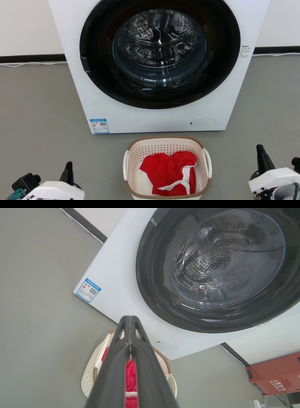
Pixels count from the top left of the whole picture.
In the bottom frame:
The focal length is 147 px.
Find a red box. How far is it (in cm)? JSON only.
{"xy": [285, 372], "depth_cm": 99.3}
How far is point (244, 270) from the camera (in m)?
0.434
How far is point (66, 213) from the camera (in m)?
0.969
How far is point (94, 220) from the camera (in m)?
1.008
